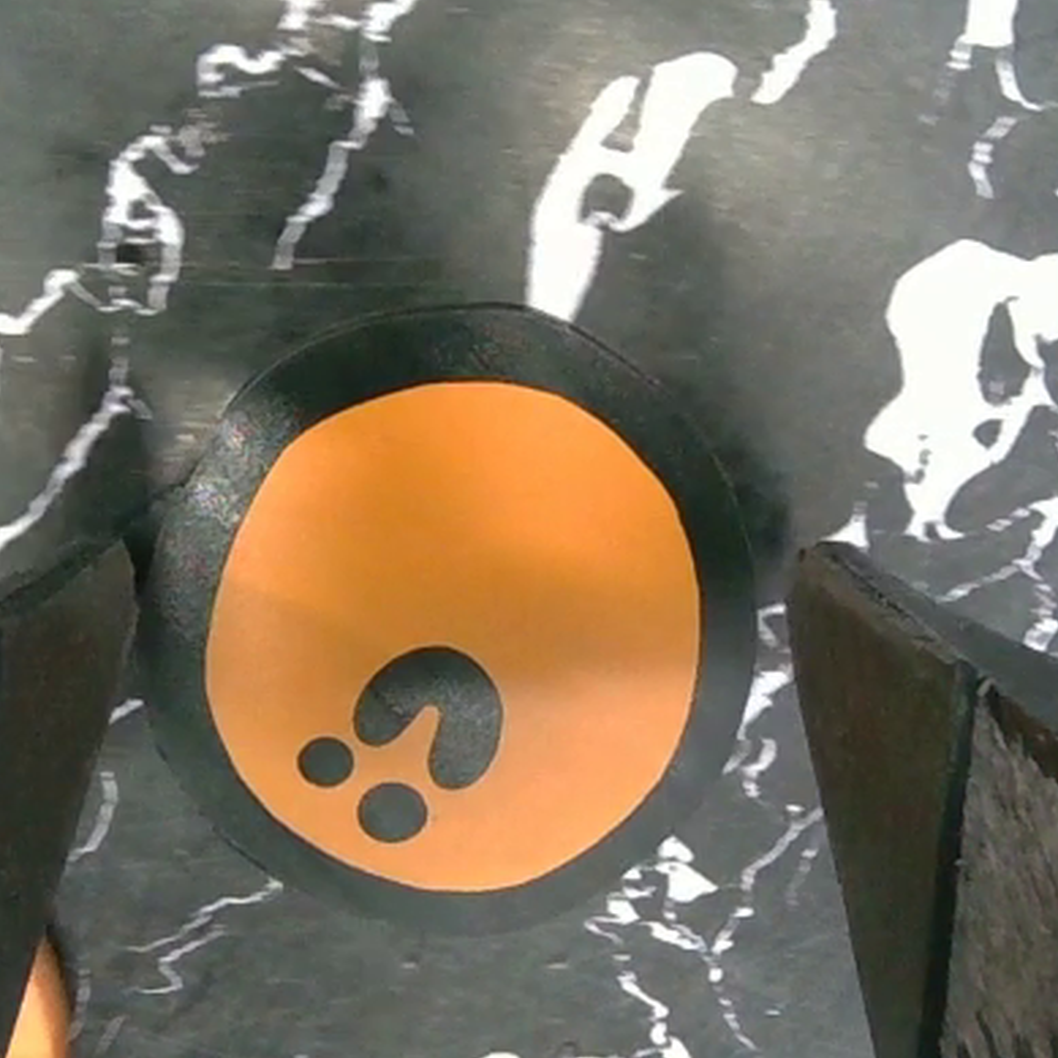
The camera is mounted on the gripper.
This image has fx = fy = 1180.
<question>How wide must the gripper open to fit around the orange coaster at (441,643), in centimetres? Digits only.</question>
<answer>8.4</answer>
